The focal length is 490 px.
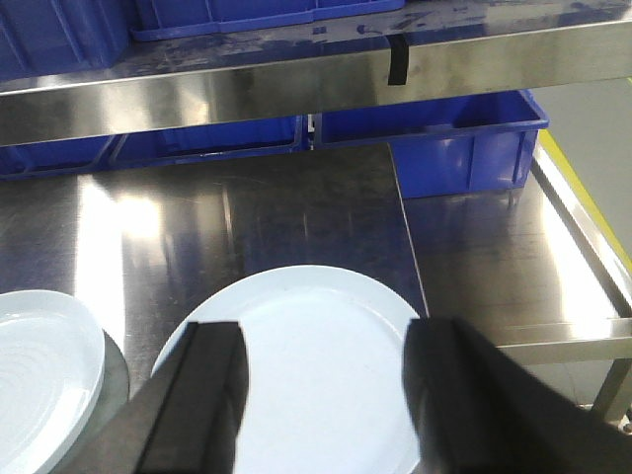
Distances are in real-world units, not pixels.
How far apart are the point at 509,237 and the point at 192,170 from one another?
696 millimetres

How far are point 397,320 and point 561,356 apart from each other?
0.582 metres

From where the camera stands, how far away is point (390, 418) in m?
0.297

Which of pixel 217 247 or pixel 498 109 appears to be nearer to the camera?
pixel 217 247

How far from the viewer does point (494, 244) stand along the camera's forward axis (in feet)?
3.212

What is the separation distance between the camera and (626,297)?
2.696 feet

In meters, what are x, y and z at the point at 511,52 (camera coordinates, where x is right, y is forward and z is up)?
(0.190, 0.478, 0.160)

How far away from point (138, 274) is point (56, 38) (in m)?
0.304

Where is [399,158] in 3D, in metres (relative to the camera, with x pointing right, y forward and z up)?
(0.180, 1.041, 0.127)

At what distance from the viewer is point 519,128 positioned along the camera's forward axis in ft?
3.261

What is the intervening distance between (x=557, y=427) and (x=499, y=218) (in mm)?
1027

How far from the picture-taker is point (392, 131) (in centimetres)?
120.9

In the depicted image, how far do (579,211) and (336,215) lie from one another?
2.481 ft

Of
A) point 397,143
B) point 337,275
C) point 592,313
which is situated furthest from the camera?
point 397,143

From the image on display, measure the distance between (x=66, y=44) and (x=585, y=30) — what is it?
53.8 centimetres

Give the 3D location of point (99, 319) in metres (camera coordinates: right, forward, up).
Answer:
(-0.172, 0.392, -0.081)

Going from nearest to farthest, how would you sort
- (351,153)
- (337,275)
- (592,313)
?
1. (337,275)
2. (351,153)
3. (592,313)

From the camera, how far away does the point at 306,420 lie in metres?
0.305

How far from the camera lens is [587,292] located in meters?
0.856

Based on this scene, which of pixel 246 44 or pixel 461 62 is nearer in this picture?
pixel 461 62

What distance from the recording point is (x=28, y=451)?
30.9 centimetres

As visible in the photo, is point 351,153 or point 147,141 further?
point 147,141

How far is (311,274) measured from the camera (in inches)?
14.88
